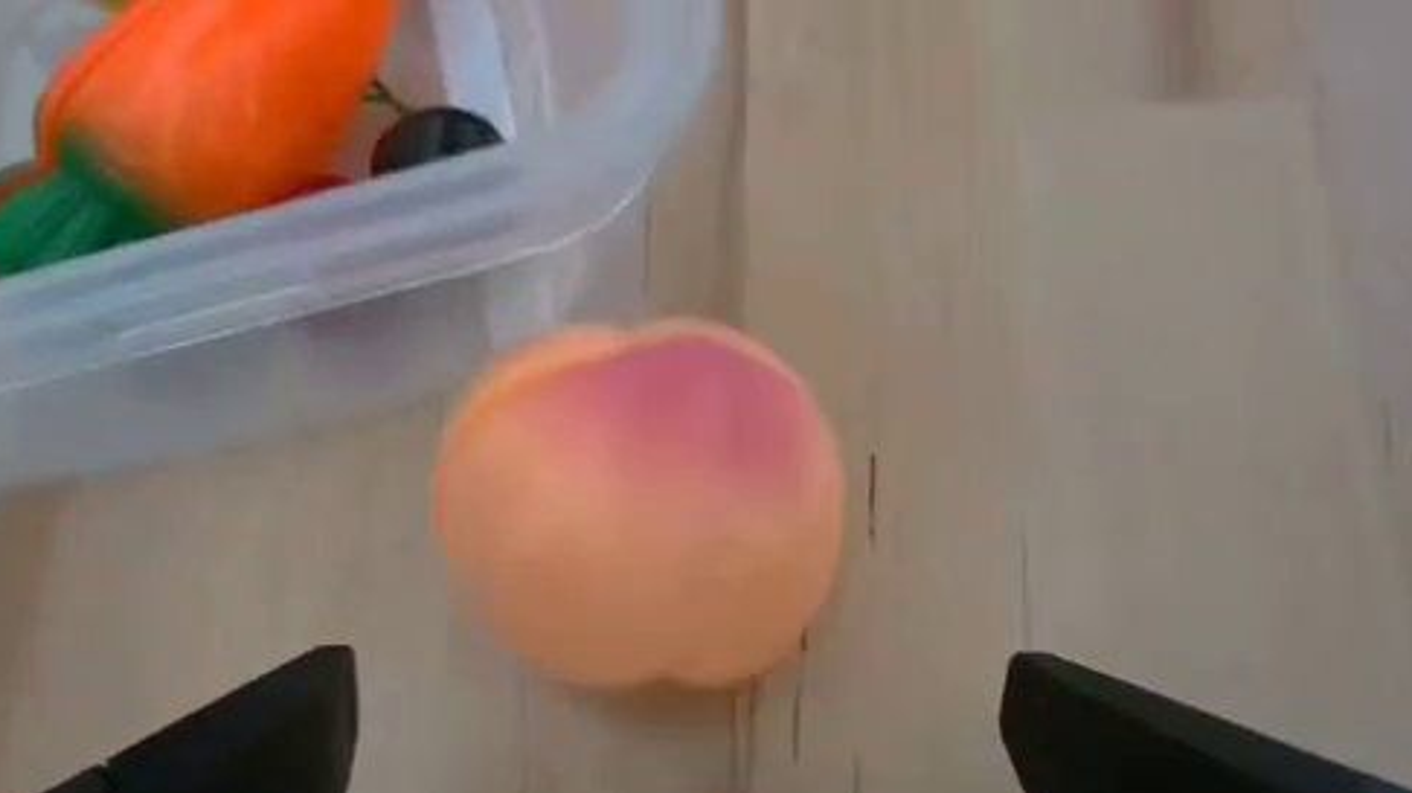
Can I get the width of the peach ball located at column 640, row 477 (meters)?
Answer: 0.051 m
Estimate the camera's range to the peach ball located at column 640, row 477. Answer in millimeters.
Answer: 108 mm
